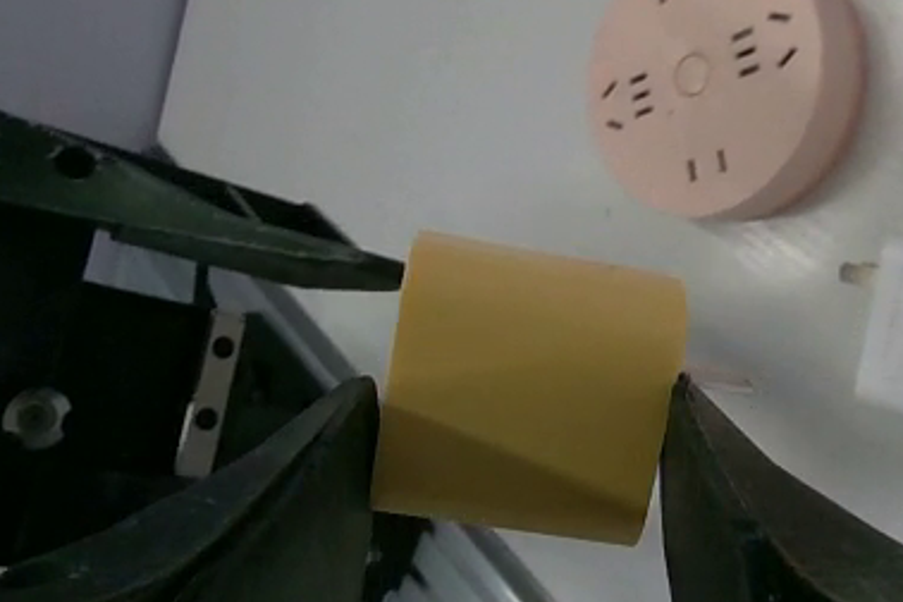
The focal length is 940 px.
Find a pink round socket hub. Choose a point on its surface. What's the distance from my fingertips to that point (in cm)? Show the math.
Where the fingertips would meet: pixel (518, 396), depth ~ 14.9 cm
Pink round socket hub: pixel (727, 63), depth ~ 31.9 cm
Forward = object depth - fingertip depth = 31.9 - 14.9 = 17.0 cm
Right of the fingertips ~ 6.5 cm
Down from the fingertips ~ -9.2 cm
Total distance = sqrt(forward**2 + right**2 + down**2) = sqrt(17.0**2 + 6.5**2 + (-9.2)**2) = 20.4 cm
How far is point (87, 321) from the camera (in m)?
0.241
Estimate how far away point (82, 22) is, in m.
0.627
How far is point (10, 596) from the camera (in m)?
0.063
